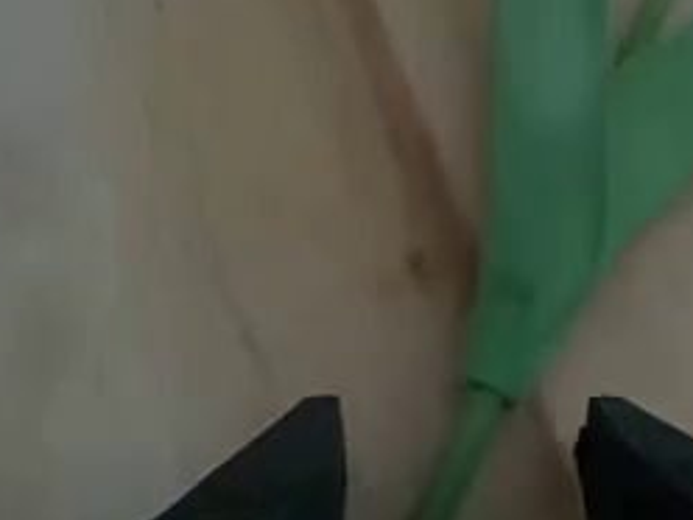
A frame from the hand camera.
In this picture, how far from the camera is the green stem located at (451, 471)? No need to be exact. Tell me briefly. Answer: In camera coordinates, the green stem located at (451, 471) has a depth of 4 in.
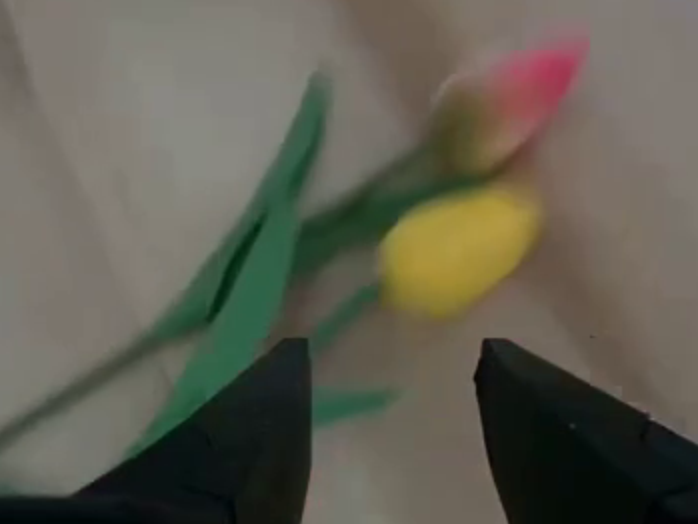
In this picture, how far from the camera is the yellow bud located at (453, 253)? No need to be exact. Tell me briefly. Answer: In camera coordinates, the yellow bud located at (453, 253) has a depth of 7 in.
